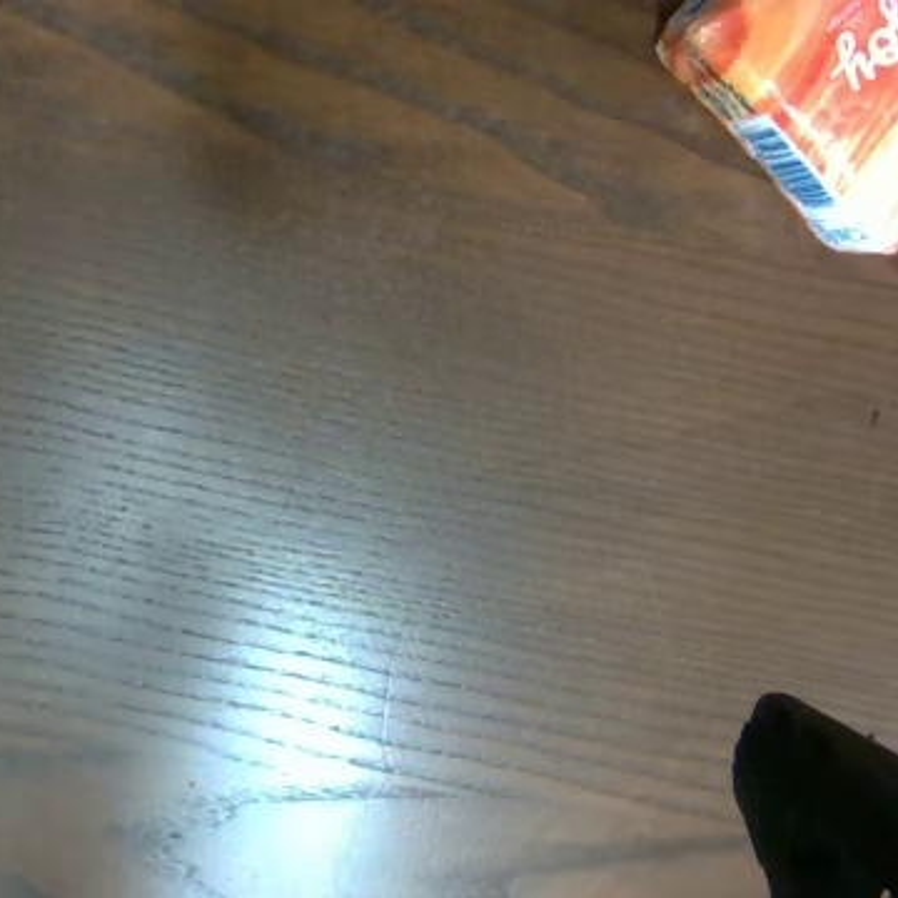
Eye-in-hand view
How far is the orange packet from the end effector fingertips?

7.1 in.

